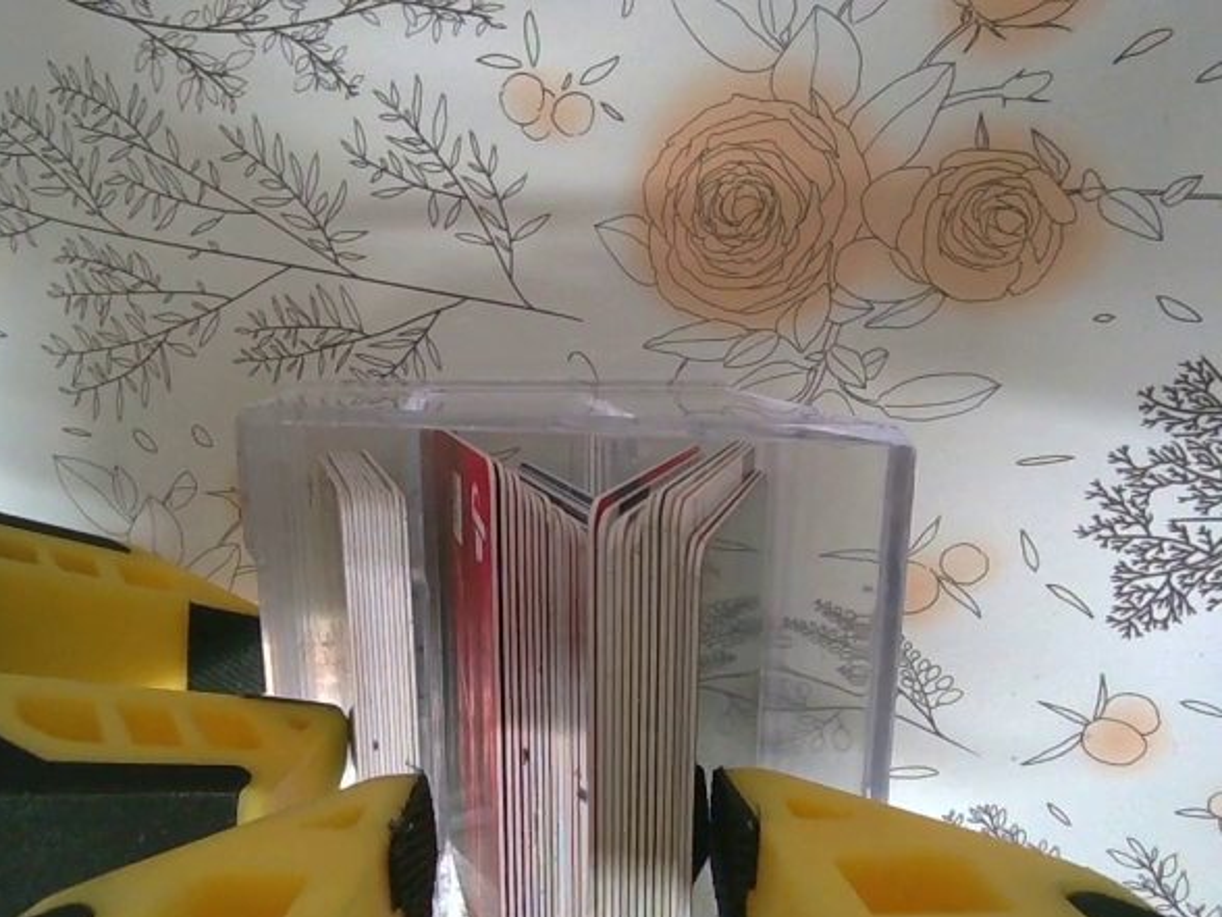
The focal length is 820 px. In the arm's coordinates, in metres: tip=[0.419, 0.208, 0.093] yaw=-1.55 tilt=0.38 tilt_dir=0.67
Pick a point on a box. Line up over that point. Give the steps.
Box: pixel (803, 635)
Where the gripper would land: (582, 786)
Offset right in the picture ≈ 0.029 m
Offset up in the picture ≈ 0.000 m
Picture right, in the arm's axes = (cos(yaw), sin(yaw)) = (cos(-1.55), sin(-1.55)) = (0.021, -1.000)
Picture up, in the arm's axes = (-sin(yaw), cos(yaw)) = (1.000, 0.021)
Move = offset right * picture right + offset up * picture up = 0.029 * (0.021, -1.000) + 0.000 * (1.000, 0.021) = (0.001, -0.029) m
Goal = tip + move = (0.419, 0.208) + (0.001, -0.029) = (0.420, 0.179) m
Distance to move = sqrt(0.001^2 + (-0.029)^2) = 0.029 m
Lined up before moving (within 0.02 m)? 0.029 >= 0.02, so no
